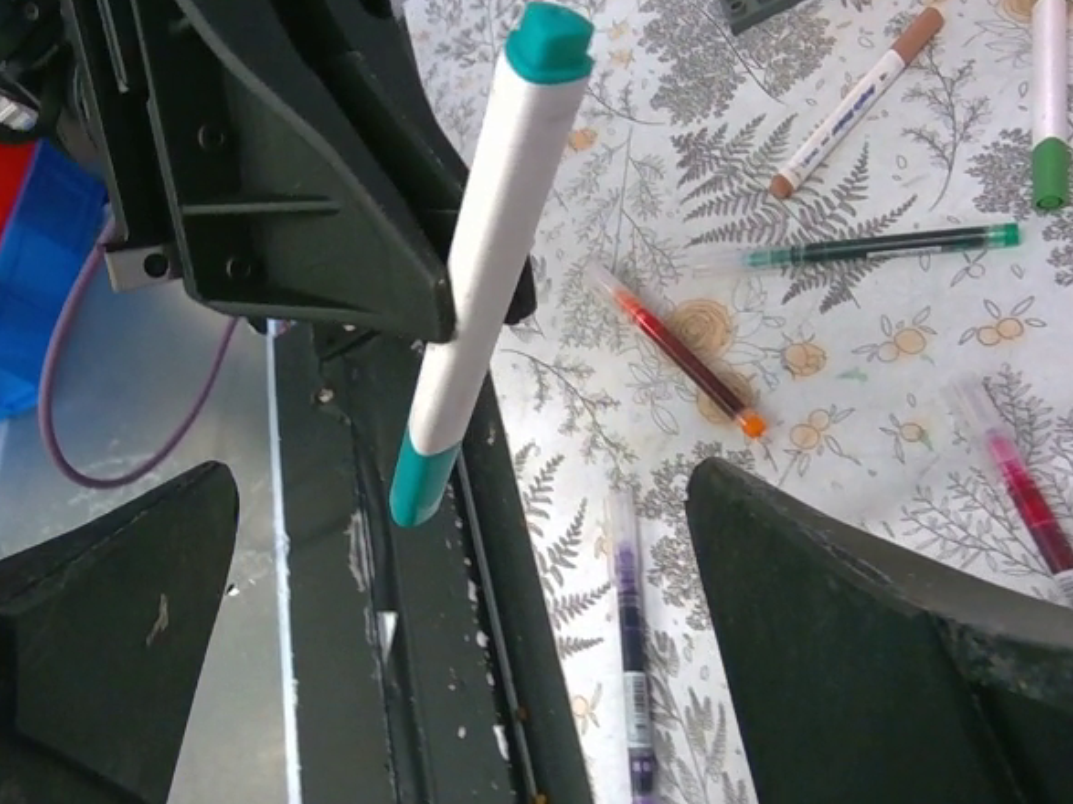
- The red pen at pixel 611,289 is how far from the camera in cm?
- 43.5 centimeters
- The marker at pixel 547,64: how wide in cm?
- 1.2 centimeters
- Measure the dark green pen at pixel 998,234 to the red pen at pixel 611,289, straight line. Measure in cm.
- 17.9 centimeters
